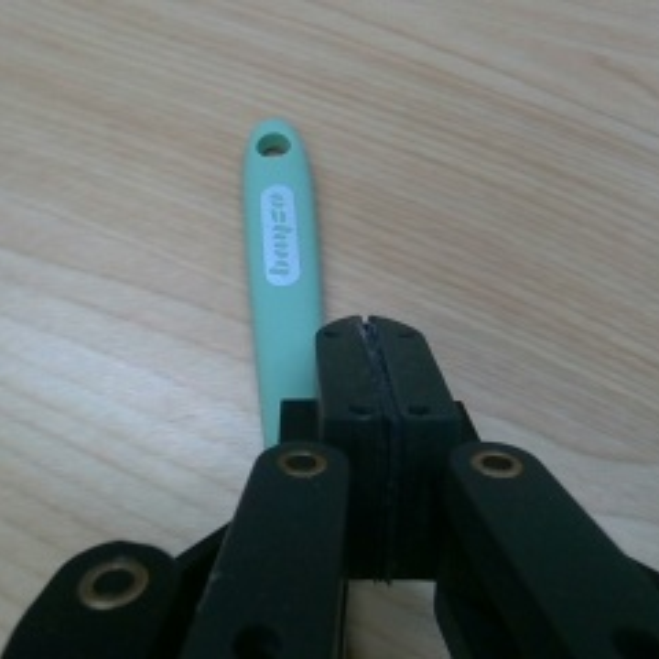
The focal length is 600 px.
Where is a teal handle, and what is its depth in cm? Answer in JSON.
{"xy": [281, 234], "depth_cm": 12.3}
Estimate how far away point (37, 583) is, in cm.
10.4
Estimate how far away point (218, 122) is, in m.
0.145
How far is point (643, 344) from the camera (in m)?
0.118
